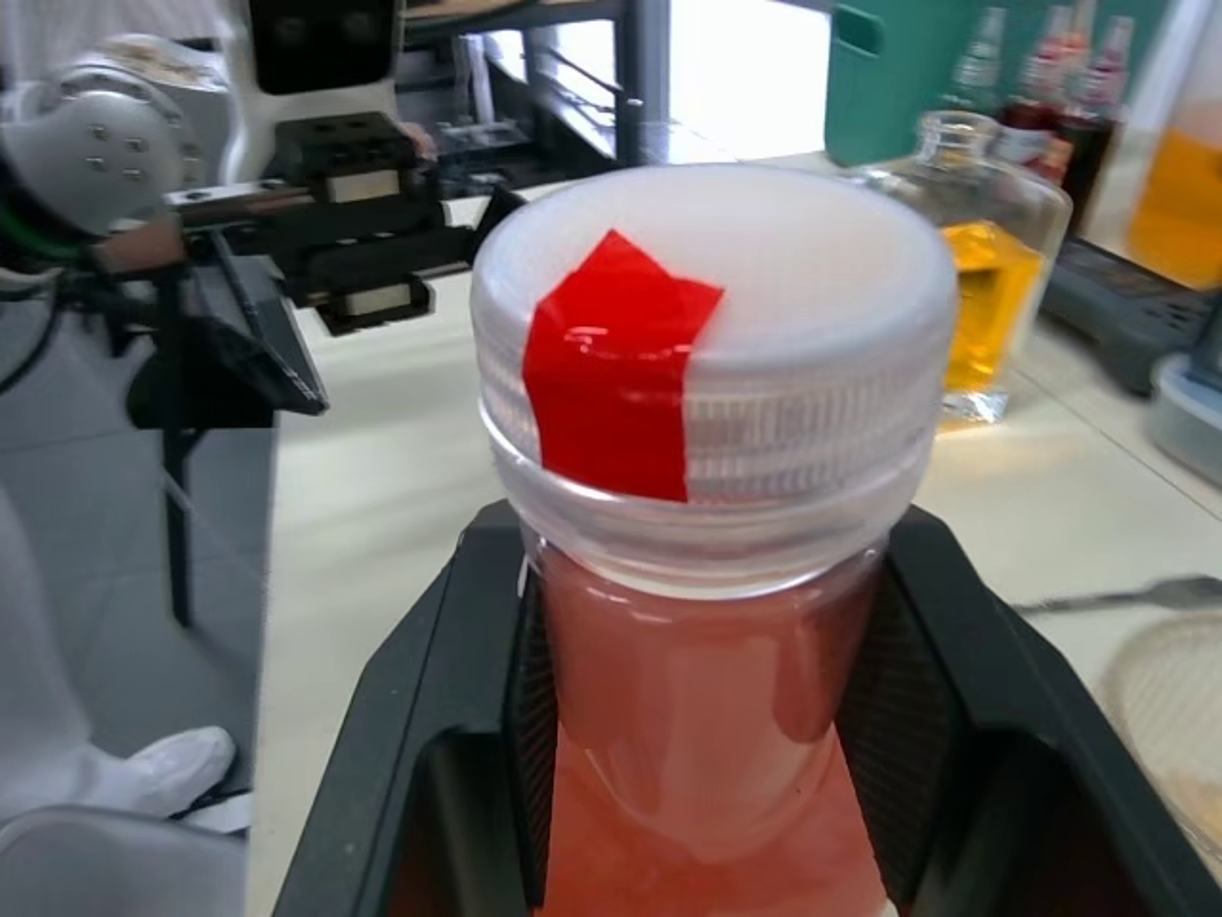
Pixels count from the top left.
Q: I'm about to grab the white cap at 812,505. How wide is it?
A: Approximately 3.7 cm
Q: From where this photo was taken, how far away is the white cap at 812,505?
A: Approximately 5.8 cm
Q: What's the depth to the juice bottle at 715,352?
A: Approximately 5.3 cm
